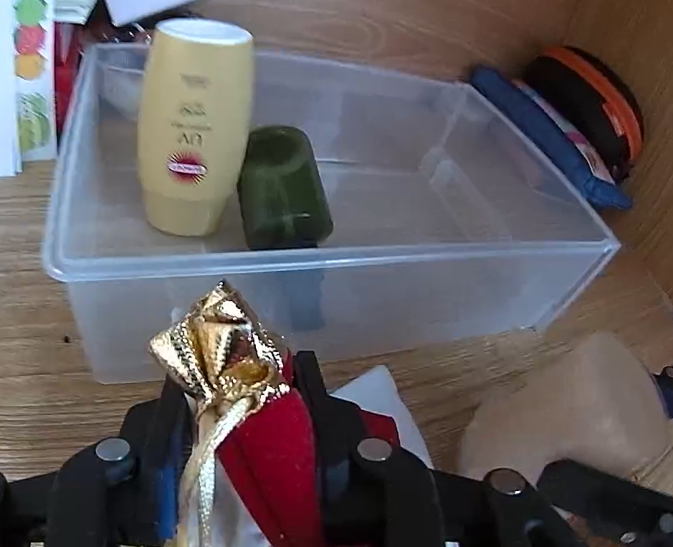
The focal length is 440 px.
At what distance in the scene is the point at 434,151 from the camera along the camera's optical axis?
327 millimetres

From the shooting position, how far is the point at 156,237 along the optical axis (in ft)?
0.674

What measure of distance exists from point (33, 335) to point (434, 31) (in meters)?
0.428

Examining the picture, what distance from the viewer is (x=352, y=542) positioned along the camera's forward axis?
0.071m

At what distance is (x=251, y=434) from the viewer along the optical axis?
0.093 metres

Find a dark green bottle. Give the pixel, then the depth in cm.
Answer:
(282, 193), 20.3 cm

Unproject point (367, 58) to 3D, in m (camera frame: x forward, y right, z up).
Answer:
(0.388, 0.037, 0.203)

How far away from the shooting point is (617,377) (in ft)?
0.408

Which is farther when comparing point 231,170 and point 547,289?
point 547,289

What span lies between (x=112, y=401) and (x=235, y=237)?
0.351 ft

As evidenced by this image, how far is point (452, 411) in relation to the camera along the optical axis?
0.197 metres

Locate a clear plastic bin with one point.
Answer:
(390, 272)

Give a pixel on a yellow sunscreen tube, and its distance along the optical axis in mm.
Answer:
[193, 143], 169 mm

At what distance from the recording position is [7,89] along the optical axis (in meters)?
0.168

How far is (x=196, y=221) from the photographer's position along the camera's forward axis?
0.202 metres

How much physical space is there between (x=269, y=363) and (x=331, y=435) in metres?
0.025

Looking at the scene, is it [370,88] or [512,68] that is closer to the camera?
[370,88]

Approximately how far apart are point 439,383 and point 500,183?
0.146 meters

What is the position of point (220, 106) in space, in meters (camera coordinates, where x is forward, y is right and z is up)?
(0.161, -0.044, 0.066)

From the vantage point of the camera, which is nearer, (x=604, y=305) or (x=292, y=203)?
(x=292, y=203)
